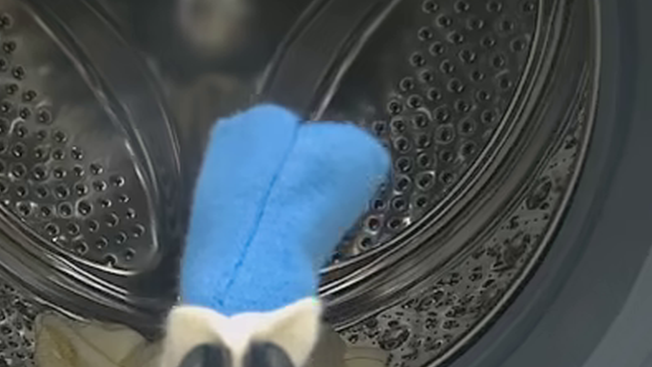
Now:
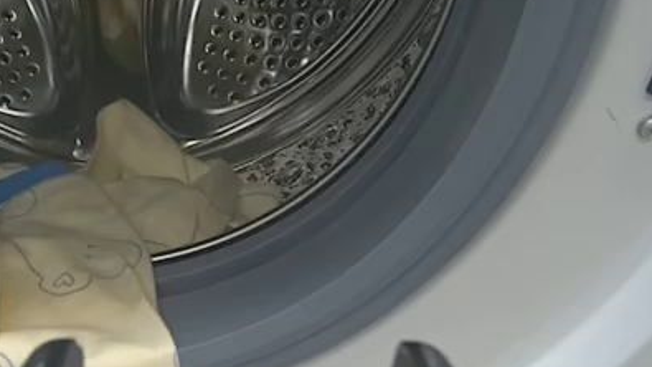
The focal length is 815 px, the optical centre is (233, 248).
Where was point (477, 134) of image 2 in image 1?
[618, 329]
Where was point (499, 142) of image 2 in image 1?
[642, 338]
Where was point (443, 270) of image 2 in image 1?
out of view
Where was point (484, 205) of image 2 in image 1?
out of view
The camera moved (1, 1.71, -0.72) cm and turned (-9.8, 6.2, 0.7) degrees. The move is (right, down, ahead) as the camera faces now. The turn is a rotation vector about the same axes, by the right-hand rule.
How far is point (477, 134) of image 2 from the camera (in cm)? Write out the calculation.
In image 1: (618, 329)
Lens distortion: small
With the camera's turn undone = (618, 329) rotated by (9.8, -6.2, -0.7) degrees = (514, 185)
Parallax in y = 185 - 134 = 51 px
Pixels from centre = 185 - 248 = -63 px
Depth = (focal length · move down - pixels from centre · move ahead) / parallax = (815 · 1.71 - (-63) · (-0.72)) / 51 = (1393.65 - 45.36) / 51 = 1348.29 / 51 = 26.4 cm
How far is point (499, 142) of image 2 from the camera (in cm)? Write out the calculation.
In image 1: (642, 338)
Lens distortion: small
With the camera's turn undone = (642, 338) rotated by (9.8, -6.2, -0.7) degrees = (536, 193)
Parallax in y = 193 - 142 = 51 px
Pixels from centre = 193 - 248 = -55 px
Depth = (focal length · move down - pixels from centre · move ahead) / parallax = (815 · 1.71 - (-55) · (-0.72)) / 51 = (1393.65 - 39.6) / 51 = 1354.05 / 51 = 26.6 cm
